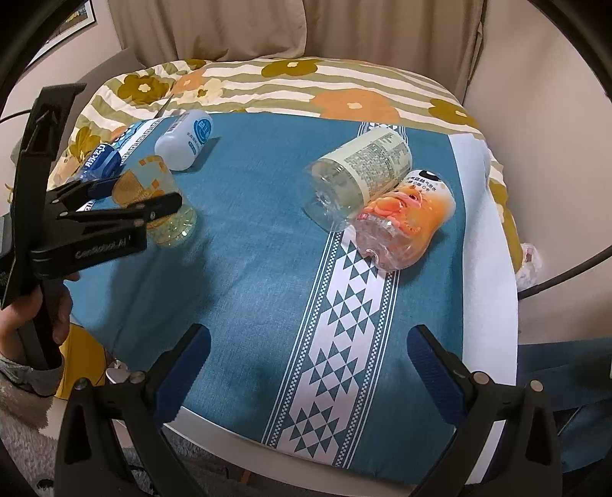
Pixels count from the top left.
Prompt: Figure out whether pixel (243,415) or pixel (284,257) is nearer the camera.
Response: pixel (243,415)

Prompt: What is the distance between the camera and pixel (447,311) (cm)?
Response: about 17.6 centimetres

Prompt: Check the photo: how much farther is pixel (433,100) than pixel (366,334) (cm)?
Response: about 50.6 centimetres

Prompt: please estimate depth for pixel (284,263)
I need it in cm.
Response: about 20.8 centimetres

